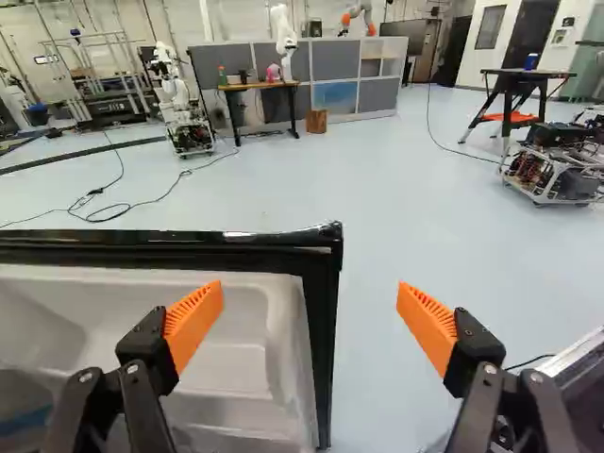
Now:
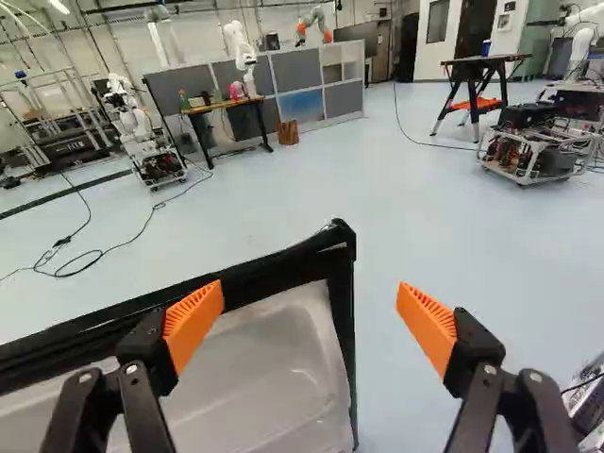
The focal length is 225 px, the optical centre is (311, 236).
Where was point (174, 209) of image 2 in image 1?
[198, 179]
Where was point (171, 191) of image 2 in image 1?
[198, 161]
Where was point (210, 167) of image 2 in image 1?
[238, 144]
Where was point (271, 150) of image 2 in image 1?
[297, 136]
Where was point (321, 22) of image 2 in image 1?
[367, 14]
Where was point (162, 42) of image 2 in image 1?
[209, 17]
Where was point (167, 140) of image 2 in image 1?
[201, 112]
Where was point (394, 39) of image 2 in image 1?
[442, 40]
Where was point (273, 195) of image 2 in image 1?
[291, 179]
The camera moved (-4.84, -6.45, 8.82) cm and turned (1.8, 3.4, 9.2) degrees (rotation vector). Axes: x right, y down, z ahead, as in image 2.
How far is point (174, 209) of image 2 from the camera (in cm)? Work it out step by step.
Same point in image 1: (198, 179)
Lens distortion: small
With the camera's turn undone = (198, 179) rotated by (-1.8, -3.4, -9.2) degrees = (174, 205)
Parallax in y = 205 - 209 = -4 px, too small to triangulate
Estimated depth ≈ 218.1 cm
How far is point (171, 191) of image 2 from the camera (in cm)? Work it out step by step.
Same point in image 1: (198, 161)
Lens distortion: small
With the camera's turn undone = (198, 161) rotated by (-1.8, -3.4, -9.2) degrees = (171, 187)
Parallax in y = 187 - 191 = -4 px, too small to triangulate
Estimated depth ≈ 259.3 cm
